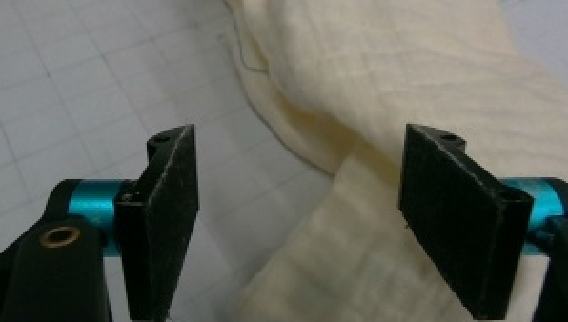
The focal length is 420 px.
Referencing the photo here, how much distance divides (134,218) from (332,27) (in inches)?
3.59

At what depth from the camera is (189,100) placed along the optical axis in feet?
0.57

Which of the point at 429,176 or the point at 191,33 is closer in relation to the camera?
the point at 429,176

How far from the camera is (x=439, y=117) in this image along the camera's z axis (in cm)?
10.6

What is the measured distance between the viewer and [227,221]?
14.5 centimetres

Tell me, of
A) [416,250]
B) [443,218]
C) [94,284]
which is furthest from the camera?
[416,250]

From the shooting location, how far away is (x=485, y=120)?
0.400 feet

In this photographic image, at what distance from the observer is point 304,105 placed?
0.13 metres

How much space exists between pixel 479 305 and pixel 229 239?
0.09m

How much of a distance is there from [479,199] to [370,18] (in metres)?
0.09

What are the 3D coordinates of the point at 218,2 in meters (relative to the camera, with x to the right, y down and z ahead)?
(-0.035, -0.084, 0.215)

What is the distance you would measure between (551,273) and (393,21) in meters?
0.10

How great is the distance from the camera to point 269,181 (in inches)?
6.17

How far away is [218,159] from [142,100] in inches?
1.73

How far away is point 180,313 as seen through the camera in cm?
12.6

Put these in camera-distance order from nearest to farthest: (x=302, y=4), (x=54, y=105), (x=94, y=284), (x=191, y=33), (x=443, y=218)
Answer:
(x=94, y=284) < (x=443, y=218) < (x=302, y=4) < (x=54, y=105) < (x=191, y=33)

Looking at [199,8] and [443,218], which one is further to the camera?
[199,8]

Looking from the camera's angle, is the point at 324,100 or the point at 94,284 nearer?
the point at 94,284

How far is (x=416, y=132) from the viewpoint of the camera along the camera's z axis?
91 millimetres

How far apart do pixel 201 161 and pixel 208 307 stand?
55 mm

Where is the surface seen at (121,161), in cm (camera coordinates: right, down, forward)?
(-6.2, 0.0, 15.3)

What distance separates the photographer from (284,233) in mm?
146

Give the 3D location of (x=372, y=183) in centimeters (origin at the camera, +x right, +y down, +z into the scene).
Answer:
(2.7, 0.7, 12.8)
